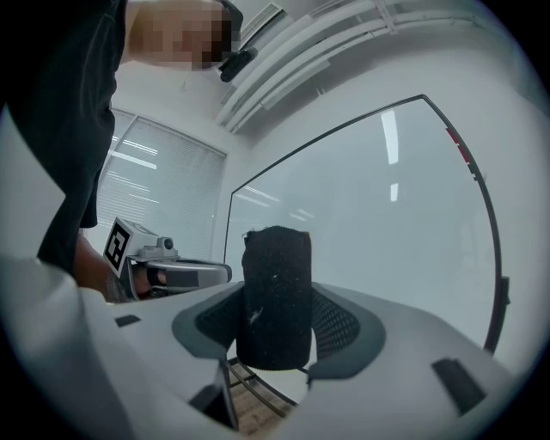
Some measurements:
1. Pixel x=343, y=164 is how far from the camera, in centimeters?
40.1 cm, roughly.
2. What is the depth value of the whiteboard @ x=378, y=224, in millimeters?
It's 296 mm away.
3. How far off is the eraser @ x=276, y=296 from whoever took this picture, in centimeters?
I'd estimate 9.0 cm.
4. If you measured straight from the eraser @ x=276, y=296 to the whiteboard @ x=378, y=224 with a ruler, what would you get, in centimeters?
I'd say 34.7 cm.
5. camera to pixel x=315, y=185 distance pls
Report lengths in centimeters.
Estimated at 46.8 cm.
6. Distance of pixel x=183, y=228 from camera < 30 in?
no
